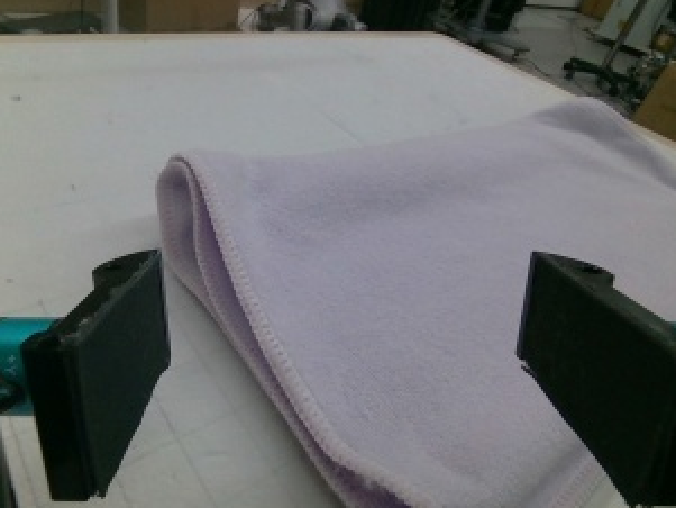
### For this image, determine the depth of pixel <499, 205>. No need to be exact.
It's about 29 cm away.

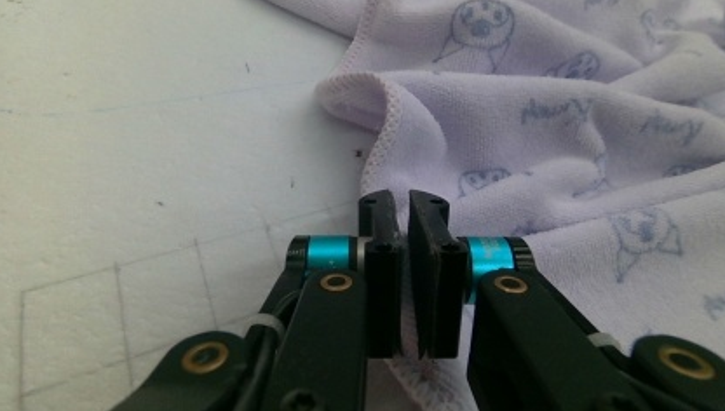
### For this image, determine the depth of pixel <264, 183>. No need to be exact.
It's about 12 cm away.

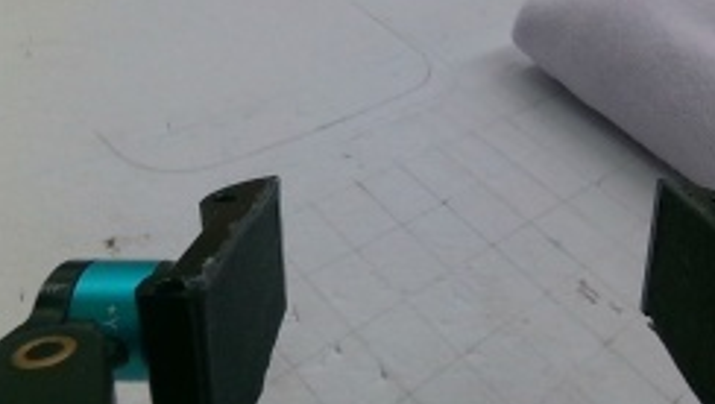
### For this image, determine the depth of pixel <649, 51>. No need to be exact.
It's about 24 cm away.

